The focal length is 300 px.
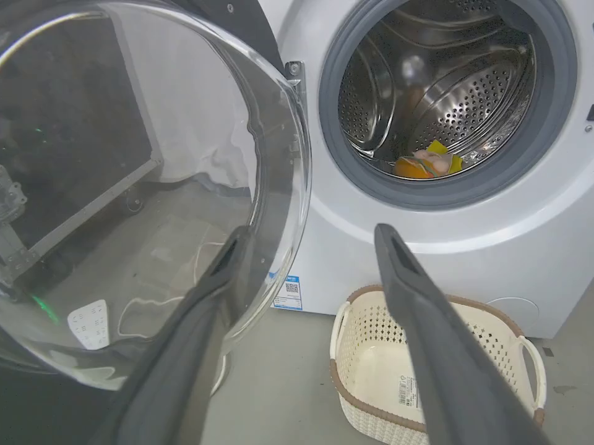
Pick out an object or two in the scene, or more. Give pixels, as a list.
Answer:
- door [109, 155]

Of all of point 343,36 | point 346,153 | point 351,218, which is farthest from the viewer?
point 351,218

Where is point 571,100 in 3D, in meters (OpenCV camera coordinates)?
(0.364, -0.163, 0.359)

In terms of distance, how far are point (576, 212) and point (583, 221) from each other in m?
0.02

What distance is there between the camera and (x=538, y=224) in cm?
45.1

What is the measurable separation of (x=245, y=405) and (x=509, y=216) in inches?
23.05

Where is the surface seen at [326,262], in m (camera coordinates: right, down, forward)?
(0.060, 0.082, 0.608)

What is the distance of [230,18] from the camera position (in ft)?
0.95

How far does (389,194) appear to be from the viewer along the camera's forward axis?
513 millimetres

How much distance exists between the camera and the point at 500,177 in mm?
442

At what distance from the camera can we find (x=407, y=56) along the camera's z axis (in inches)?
27.74

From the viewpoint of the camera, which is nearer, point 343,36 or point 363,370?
point 343,36

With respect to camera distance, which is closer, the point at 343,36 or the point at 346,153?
the point at 343,36

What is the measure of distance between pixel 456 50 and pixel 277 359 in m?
0.81

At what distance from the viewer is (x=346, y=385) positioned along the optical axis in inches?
22.31

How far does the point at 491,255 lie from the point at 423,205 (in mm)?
150

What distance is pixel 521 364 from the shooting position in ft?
1.48

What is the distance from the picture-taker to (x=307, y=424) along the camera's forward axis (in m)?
0.54
